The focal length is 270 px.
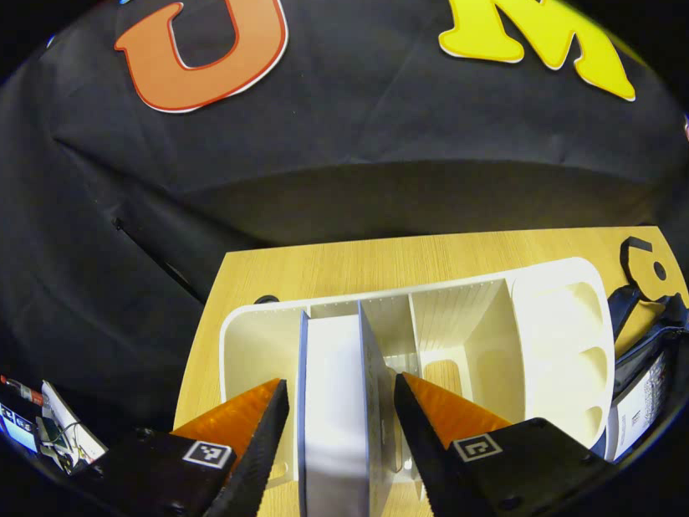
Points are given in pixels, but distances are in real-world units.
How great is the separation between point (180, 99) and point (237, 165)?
0.496 ft

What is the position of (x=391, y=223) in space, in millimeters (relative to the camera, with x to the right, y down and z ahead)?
(78, -65, 429)

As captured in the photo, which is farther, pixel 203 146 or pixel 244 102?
pixel 203 146

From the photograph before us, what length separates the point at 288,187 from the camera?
1.235ft

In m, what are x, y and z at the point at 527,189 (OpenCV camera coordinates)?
(0.289, -0.126, 0.333)

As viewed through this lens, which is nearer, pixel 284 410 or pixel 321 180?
pixel 284 410

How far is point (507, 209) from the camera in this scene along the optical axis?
380mm

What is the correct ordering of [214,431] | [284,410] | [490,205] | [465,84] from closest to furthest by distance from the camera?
[214,431] < [284,410] < [465,84] < [490,205]

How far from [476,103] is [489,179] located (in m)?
0.131

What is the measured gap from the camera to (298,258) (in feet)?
1.568

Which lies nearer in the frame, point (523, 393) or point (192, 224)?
point (523, 393)

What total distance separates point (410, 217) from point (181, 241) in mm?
489

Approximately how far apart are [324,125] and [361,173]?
9.3cm

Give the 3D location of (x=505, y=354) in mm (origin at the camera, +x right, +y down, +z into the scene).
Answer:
(140, 92, 184)

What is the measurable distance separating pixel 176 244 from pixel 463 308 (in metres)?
0.596

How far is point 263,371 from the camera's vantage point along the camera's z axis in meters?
0.225

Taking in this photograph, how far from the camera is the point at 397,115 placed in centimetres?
27.4

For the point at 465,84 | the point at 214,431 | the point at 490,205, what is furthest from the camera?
the point at 490,205

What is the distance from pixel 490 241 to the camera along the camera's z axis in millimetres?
417

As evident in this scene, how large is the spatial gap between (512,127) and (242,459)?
0.423m

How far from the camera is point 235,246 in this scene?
1.765 feet

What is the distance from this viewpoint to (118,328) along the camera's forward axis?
44.9 cm

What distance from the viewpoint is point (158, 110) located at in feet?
0.819
